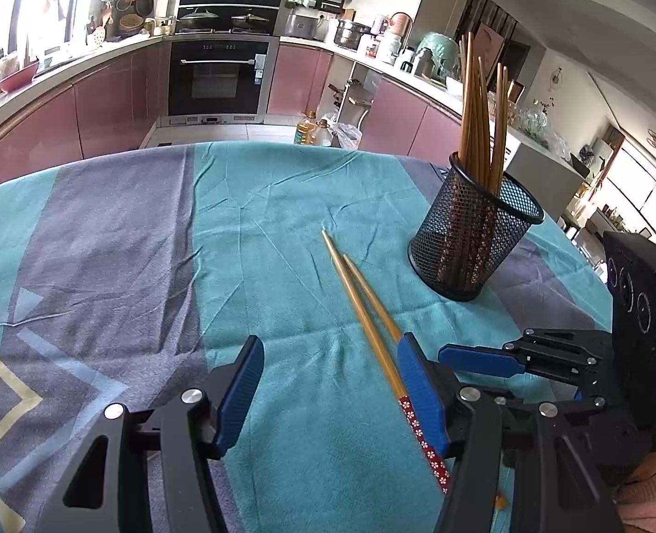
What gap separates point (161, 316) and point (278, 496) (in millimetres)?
115

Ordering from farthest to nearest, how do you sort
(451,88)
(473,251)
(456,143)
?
(451,88)
(456,143)
(473,251)

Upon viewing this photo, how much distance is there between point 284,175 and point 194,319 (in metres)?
0.172

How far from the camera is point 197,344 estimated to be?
0.138m

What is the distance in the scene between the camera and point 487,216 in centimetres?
16.0

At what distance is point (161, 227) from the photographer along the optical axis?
0.185m

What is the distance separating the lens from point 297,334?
0.524 ft

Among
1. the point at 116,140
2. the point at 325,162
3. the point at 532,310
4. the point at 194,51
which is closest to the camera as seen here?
the point at 532,310

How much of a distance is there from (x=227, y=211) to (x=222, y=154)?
83mm

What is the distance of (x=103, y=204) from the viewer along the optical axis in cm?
18.4

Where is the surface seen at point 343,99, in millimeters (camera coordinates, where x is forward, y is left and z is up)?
(1511, -94, 1014)

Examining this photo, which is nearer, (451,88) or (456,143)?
(456,143)

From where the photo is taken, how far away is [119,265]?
0.506 feet

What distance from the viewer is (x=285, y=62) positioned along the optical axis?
1718mm

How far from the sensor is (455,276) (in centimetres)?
20.0

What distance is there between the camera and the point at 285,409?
128 mm

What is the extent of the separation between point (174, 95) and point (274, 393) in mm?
2331

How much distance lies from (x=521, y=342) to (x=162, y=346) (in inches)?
8.51

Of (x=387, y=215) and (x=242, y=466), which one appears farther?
(x=387, y=215)

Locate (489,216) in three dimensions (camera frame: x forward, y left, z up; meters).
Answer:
(0.160, -0.104, 0.032)

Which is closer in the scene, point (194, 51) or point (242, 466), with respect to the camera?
point (242, 466)

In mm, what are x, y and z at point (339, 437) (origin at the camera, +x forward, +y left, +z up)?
(124, -6, -85)

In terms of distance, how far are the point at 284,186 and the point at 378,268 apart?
4.61 inches
